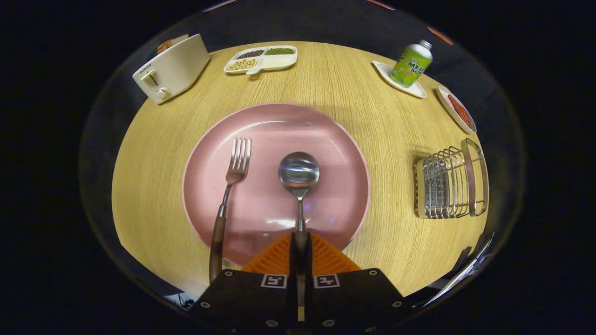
Q1. Which is closer to the camera if you compare the spoon at pixel column 298, row 172 and the plate at pixel column 275, row 122?
A1. spoon

Q2. Which is closer to the camera if you compare the spot at column 224, row 155 and the spot at column 280, row 262?
A2. spot at column 280, row 262

Q3. Which is closer to the camera if you compare the spot at column 328, row 90 and the spot at column 207, row 259?
A3. spot at column 207, row 259

